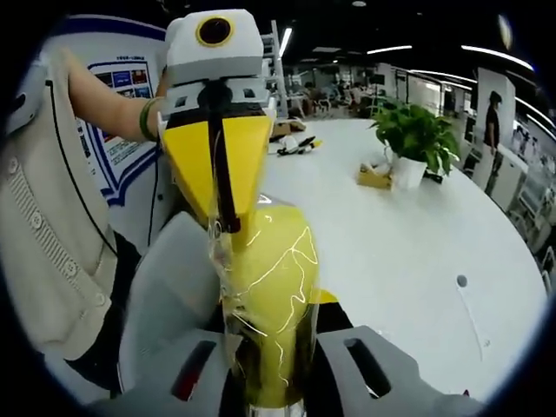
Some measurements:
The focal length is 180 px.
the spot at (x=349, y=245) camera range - 17.4 in
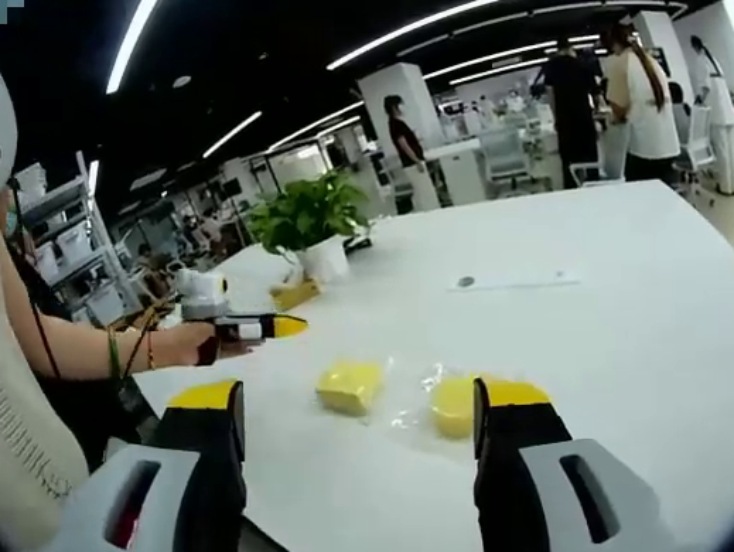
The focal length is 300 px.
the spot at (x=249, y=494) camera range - 12.5 in
